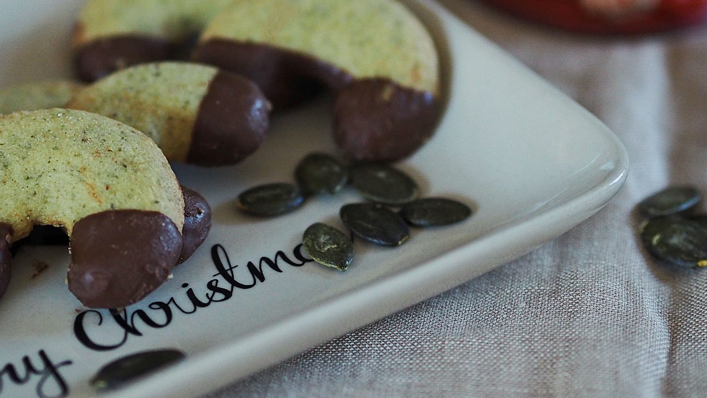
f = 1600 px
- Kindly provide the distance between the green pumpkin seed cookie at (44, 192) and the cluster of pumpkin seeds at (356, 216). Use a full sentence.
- The real-world distance between the green pumpkin seed cookie at (44, 192) and the cluster of pumpkin seeds at (356, 216) is approximately 6.0 cm.
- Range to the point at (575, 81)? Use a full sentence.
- Seen from the camera, the point at (575, 81) lies at a depth of 36.5 cm.
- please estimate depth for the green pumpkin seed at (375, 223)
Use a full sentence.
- The green pumpkin seed at (375, 223) appears at a camera distance of 29.6 cm.
